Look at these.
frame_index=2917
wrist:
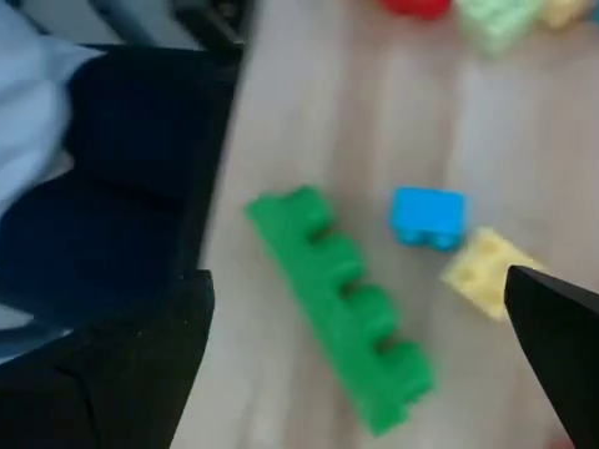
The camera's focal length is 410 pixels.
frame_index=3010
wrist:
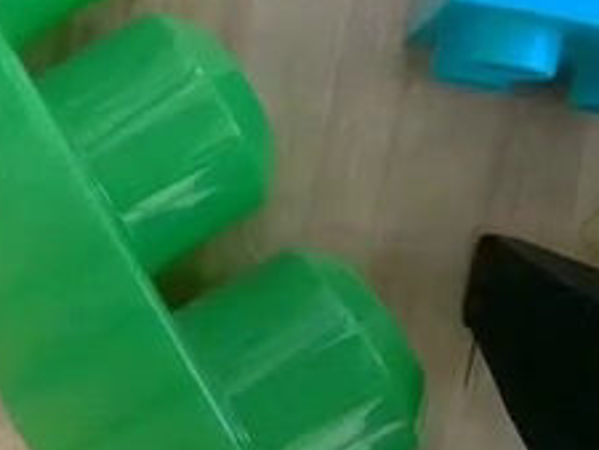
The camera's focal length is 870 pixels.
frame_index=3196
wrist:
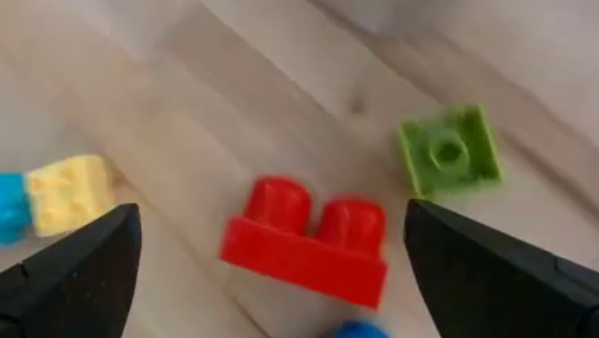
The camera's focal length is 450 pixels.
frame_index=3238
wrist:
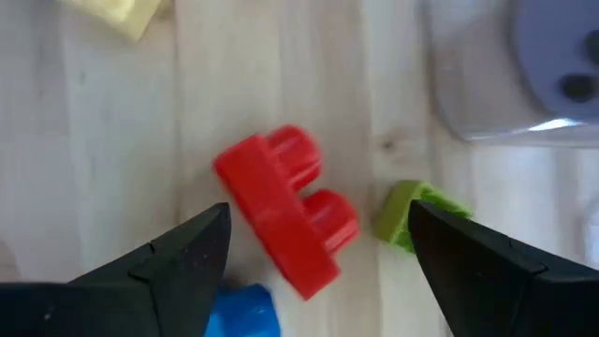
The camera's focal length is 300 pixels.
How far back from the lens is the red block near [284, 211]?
11.3 cm
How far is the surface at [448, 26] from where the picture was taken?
16.2 cm
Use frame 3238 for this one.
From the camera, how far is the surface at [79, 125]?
12.6 cm
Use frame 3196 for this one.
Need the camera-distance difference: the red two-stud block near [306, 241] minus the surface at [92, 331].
9.9 cm
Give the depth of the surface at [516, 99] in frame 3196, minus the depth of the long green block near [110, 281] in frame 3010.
11.7 cm
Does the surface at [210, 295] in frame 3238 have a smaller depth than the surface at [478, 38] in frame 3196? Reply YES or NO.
YES
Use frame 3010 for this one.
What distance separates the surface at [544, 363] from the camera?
10.3 cm
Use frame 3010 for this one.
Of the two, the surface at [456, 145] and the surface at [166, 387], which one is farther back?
The surface at [456, 145]
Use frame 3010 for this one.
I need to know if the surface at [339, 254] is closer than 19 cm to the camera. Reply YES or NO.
YES
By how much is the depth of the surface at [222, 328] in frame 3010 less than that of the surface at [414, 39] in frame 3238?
6.6 cm
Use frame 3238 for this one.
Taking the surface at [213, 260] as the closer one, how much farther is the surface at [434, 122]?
7.2 cm
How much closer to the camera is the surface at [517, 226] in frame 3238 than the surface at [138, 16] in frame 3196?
4.2 cm
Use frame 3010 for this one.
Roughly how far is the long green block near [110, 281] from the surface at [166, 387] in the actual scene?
1.1 cm
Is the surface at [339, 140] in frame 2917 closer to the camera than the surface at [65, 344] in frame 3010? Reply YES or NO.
NO
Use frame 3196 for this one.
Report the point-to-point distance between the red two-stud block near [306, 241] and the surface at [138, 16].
13.7 cm
